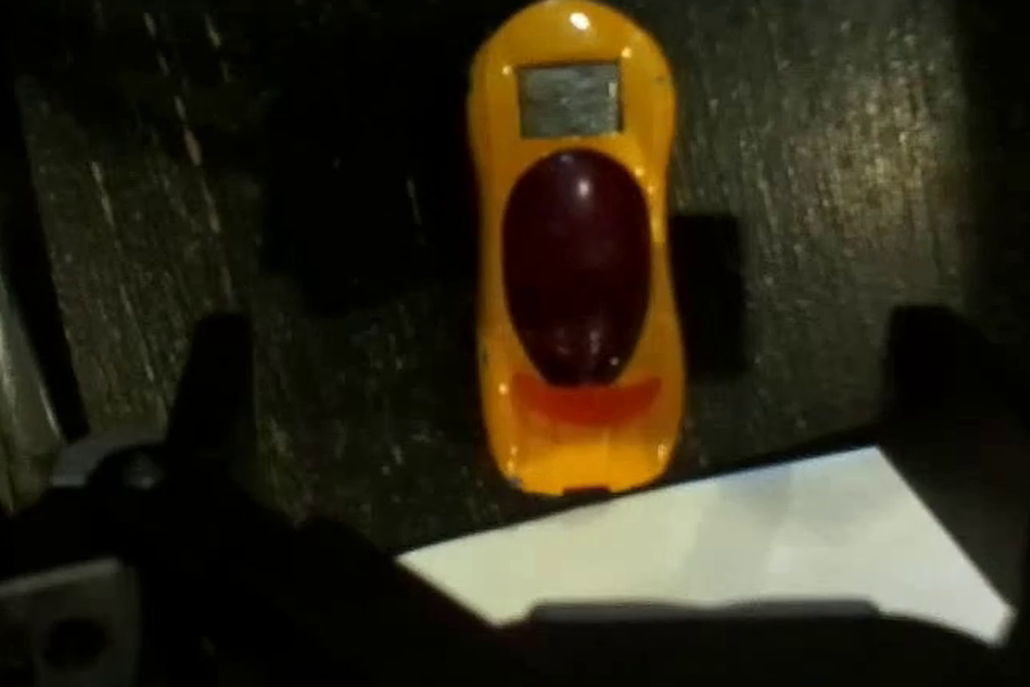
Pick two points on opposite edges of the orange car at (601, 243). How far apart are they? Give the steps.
True span: about 2.6 cm
Edges: (483, 248), (667, 241)
Apparent span = sqrt((667 - 483)^2 + (248 - 241)^2) = 184 px
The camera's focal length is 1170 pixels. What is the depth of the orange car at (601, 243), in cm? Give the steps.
Distance = focal length * true span / apparent span = 1170 * 2.6 / 184 = 16.5 cm
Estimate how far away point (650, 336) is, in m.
0.168
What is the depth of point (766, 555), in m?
0.194
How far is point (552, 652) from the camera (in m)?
0.086
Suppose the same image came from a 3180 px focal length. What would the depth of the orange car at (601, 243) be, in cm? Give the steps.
Distance = focal length * true span / apparent span = 3180 * 2.6 / 184 = 44.9 cm
